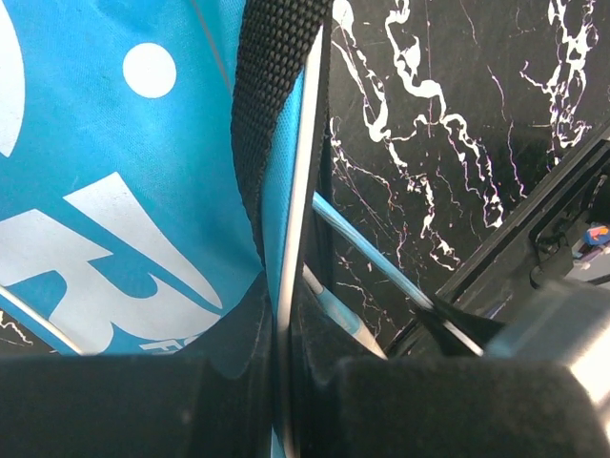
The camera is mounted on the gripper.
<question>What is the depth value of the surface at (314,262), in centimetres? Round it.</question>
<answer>Around 30 cm.</answer>
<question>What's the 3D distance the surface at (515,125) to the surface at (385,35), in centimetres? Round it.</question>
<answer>Straight line: 16 cm.</answer>
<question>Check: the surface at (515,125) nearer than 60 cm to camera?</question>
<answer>Yes</answer>
